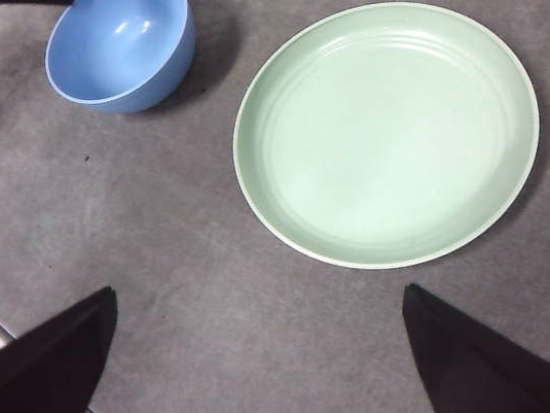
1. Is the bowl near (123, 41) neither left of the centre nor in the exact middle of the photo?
no
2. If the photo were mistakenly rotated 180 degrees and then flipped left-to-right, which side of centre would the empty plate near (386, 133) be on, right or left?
right
